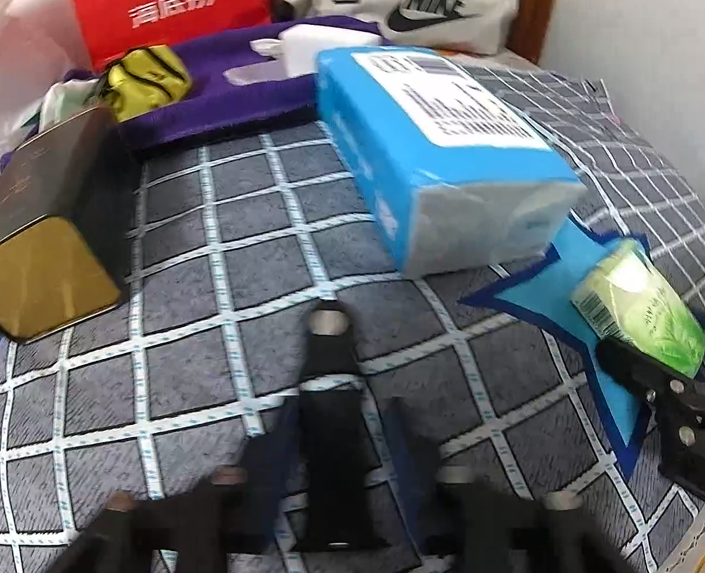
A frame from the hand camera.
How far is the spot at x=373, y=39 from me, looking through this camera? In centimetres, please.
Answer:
Somewhere near 22.6cm.
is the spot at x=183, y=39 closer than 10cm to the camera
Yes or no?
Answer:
No.
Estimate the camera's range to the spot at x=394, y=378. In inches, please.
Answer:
The depth is 5.0in.
